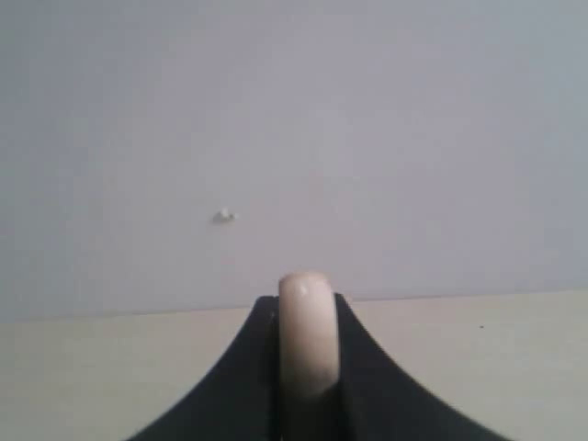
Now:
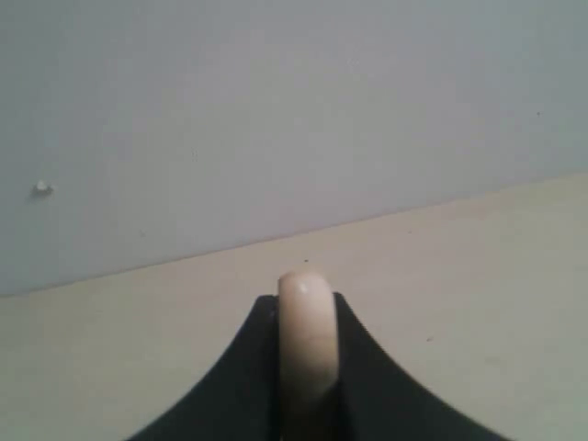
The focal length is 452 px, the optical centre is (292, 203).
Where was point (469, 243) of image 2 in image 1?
out of view
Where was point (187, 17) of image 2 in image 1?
[398, 80]
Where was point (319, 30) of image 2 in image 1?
[521, 105]
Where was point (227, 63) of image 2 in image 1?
[423, 125]
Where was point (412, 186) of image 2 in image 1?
[579, 263]
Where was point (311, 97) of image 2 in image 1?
[497, 165]
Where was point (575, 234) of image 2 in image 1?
out of view
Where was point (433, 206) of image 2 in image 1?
out of view
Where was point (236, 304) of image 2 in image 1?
[410, 360]
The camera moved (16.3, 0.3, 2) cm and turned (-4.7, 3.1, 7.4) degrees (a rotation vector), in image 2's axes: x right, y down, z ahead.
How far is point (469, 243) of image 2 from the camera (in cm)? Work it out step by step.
Same point in image 1: out of view, so can't triangulate
Depth by eye ≈ 45.0 cm
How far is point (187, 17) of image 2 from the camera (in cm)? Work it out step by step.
Same point in image 1: (398, 80)
Lens distortion: small
Without the rotation = (398, 80) rotated by (4.7, -3.1, -7.4) degrees = (356, 29)
Disparity in x = 356 - 187 = 169 px
Pixels from centre = 356 - 292 = 64 px
Depth = (focal length × move right - pixels from centre × move ahead) / disparity = (452 × 16.3 - 64 × 2) / 169 = (7367.6 - 128) / 169 = 7239.6 / 169 = 42.8 cm
